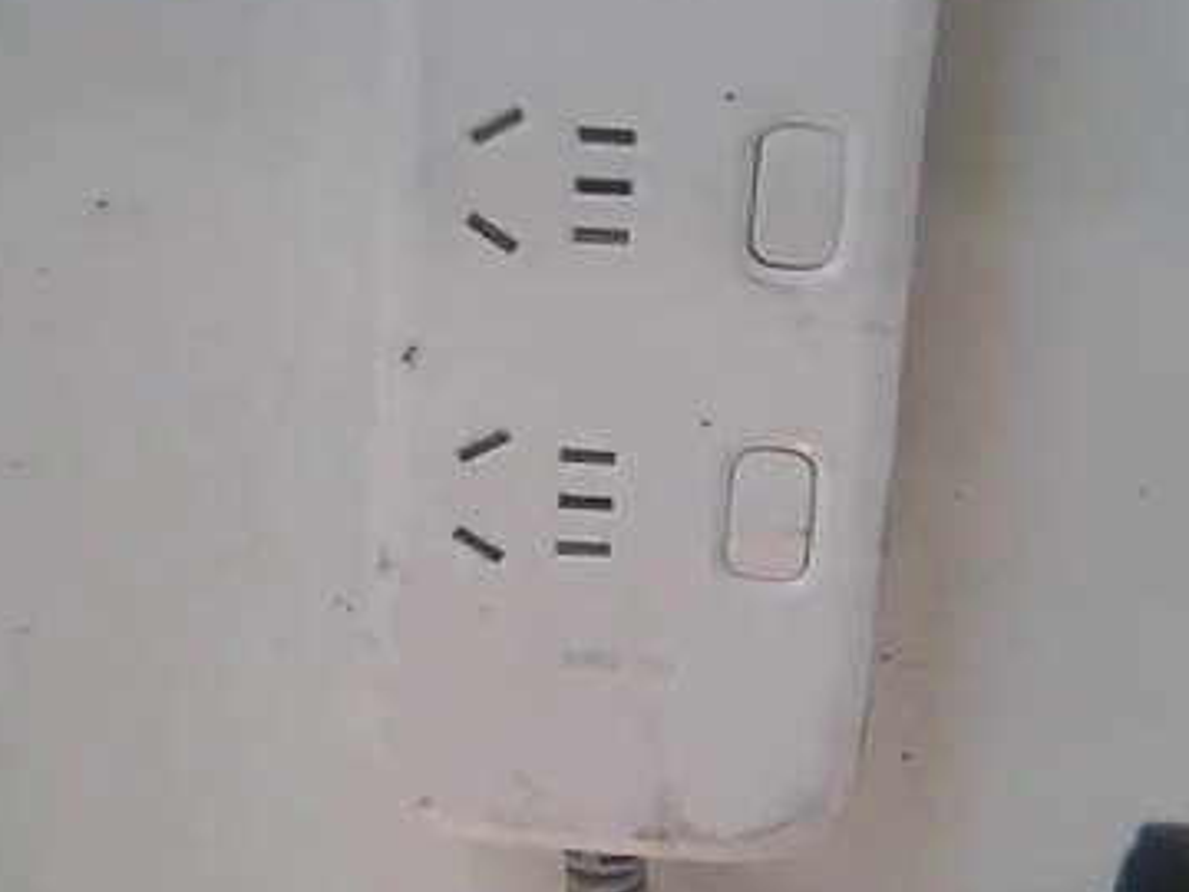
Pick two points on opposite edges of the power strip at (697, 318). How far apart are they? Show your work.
Real size ≈ 6.7 cm
Opposite edges: (391, 304), (902, 329)
Apparent size = sqrt((902 - 391)^2 + (329 - 304)^2) = 512 px
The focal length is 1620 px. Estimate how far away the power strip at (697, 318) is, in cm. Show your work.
Distance from the camera = focal length * real size / apparent size = 1620 * 6.7 / 512 = 21.2 cm
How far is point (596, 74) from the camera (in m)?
0.207
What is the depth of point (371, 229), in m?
0.240
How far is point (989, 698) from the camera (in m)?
0.244
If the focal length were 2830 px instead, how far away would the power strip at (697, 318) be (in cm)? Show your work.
Distance from the camera = focal length * real size / apparent size = 2830 * 6.7 / 512 = 37.0 cm
